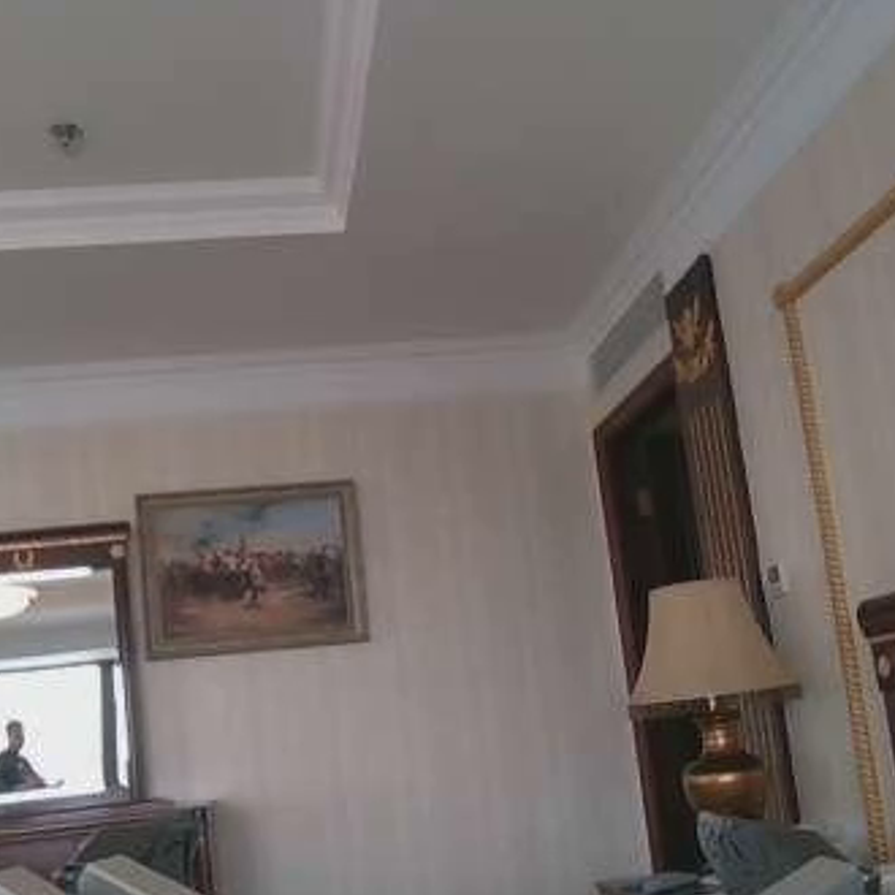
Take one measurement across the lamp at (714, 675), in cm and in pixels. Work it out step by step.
True size ≈ 55.3 cm
Edge pixels: (688, 799), (734, 581)
Apparent size = √((734 − 688)² + (799 − 581)²) = 223 px
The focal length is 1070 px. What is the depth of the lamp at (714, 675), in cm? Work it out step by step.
Distance = focal length × true size ÷ apparent size = 1070 × 55.3 ÷ 223 = 265.3 cm
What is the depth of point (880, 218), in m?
2.183
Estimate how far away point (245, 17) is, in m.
2.328
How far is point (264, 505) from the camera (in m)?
3.904
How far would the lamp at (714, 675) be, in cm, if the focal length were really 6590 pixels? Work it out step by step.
Distance = focal length × true size ÷ apparent size = 6590 × 55.3 ÷ 223 = 1634.2 cm
